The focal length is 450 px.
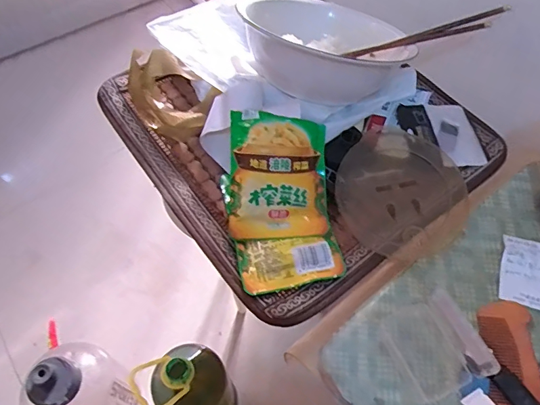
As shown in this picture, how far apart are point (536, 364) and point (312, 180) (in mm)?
281

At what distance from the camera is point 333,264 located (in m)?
0.460

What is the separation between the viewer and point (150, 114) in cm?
55.3

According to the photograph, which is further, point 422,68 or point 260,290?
point 422,68

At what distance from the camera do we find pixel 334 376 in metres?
0.419

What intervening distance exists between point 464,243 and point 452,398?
0.164 m

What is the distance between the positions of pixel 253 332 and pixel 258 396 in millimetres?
125

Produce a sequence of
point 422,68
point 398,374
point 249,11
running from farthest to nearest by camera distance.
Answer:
1. point 422,68
2. point 249,11
3. point 398,374

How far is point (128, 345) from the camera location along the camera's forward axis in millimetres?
892

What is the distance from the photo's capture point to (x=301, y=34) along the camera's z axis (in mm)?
643

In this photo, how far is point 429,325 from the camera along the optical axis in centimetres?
44.4

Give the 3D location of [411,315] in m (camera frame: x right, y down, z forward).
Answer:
(0.143, 0.114, 0.450)

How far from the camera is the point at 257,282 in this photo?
447 mm

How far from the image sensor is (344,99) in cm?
54.1

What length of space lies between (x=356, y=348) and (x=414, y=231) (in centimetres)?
14.6

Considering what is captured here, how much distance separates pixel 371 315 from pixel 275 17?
402 mm

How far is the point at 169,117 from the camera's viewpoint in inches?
20.61

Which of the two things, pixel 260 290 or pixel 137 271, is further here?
pixel 137 271

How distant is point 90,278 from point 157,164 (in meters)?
0.614

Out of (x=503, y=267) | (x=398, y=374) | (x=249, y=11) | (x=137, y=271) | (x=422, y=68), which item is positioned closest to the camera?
(x=398, y=374)

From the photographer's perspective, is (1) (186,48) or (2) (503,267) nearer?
(2) (503,267)

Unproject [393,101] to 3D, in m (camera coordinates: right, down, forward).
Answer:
(0.155, -0.127, 0.562)

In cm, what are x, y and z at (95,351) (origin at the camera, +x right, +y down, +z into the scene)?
(-27.8, 23.7, 72.0)
